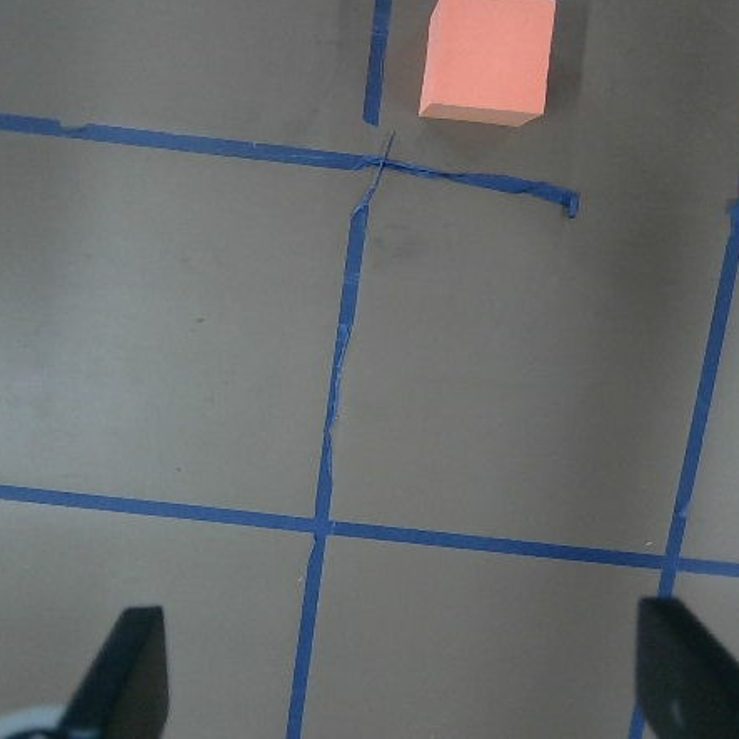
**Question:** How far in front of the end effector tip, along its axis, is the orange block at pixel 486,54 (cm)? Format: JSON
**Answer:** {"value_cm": 27.5}

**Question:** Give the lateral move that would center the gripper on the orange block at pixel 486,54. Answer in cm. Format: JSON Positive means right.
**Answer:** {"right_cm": 6.4}

